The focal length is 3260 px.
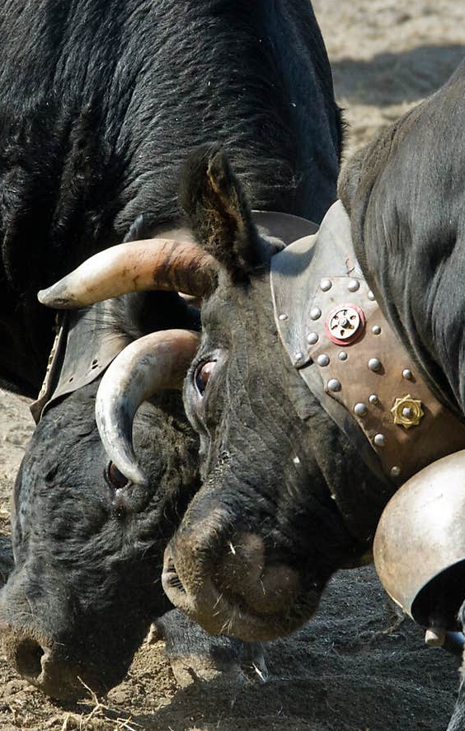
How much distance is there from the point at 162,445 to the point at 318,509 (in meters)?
0.73

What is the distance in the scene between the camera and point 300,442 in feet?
26.1

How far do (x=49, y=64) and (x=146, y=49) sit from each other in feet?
0.91

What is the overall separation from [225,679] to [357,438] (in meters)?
1.86

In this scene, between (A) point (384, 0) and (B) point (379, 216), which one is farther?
(A) point (384, 0)

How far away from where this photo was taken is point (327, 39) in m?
22.4

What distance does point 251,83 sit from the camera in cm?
890

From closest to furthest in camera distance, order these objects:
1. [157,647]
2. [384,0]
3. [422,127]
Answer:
1. [422,127]
2. [157,647]
3. [384,0]

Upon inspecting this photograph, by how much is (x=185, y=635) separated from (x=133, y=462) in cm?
215

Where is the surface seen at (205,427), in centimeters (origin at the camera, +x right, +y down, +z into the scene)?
(-7, 16, 827)

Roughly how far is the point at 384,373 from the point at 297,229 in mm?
935

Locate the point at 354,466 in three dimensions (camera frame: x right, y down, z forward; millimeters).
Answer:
(294, 241, 7822)

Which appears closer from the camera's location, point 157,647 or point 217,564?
point 217,564

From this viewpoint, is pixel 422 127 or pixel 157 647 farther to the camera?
pixel 157 647

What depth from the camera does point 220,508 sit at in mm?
8011

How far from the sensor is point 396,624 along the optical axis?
9.59 metres

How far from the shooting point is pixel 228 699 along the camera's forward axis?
30.1 ft

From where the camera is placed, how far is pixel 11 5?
352 inches

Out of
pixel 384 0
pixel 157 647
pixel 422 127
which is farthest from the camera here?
pixel 384 0

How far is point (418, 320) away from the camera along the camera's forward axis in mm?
7538

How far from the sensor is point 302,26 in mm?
9571

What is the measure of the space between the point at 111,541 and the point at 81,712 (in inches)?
18.7

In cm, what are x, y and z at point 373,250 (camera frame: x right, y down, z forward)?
(34, -28, 784)
